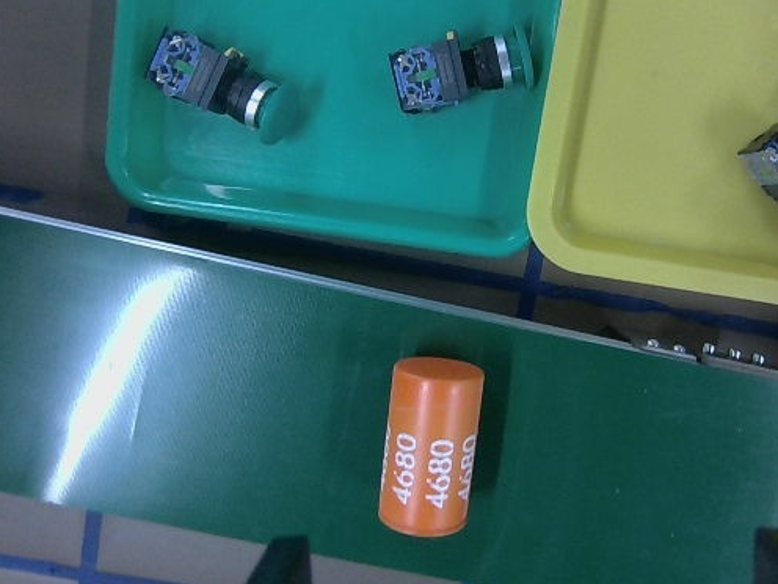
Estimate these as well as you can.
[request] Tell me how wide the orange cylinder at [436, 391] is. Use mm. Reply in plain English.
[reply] Maybe 45 mm.
